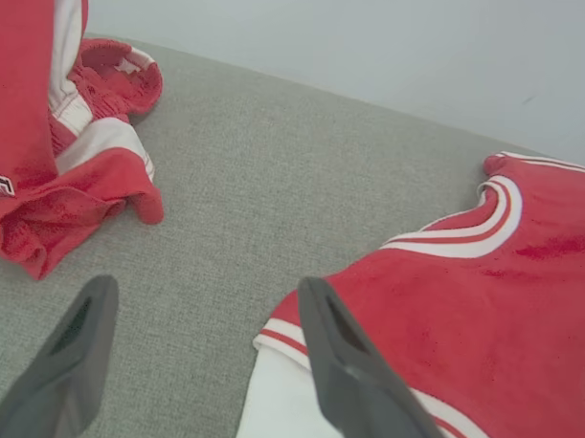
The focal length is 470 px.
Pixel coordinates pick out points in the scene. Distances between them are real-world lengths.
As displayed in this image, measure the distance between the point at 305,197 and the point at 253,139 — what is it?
0.238ft

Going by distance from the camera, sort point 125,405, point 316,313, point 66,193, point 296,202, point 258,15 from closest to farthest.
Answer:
point 316,313, point 125,405, point 66,193, point 296,202, point 258,15

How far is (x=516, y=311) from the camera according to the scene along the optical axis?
0.834ft

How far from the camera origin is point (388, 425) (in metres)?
0.07

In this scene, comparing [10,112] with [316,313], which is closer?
[316,313]

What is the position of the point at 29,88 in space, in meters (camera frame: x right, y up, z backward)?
(-0.114, 0.059, -0.189)

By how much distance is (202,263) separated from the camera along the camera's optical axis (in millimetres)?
240

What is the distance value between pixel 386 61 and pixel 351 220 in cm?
41.3

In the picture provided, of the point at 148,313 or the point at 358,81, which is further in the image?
the point at 358,81

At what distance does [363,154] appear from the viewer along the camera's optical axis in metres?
0.38

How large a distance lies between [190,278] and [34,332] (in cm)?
8.0

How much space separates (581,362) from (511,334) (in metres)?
0.03

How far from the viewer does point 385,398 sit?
7.7cm

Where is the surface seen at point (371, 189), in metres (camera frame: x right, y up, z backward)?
(0.051, 0.019, -0.335)

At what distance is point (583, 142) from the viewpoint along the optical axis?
704 mm

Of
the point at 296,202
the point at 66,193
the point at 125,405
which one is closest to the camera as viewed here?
the point at 125,405

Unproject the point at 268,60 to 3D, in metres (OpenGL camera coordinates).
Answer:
(-0.035, 0.212, -0.651)

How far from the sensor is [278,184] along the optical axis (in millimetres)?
309

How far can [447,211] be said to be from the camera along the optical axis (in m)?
0.34

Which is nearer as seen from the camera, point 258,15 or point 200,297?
point 200,297

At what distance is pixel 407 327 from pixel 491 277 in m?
0.06

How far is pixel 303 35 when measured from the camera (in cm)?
63.6

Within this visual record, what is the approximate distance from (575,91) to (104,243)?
64.7 centimetres
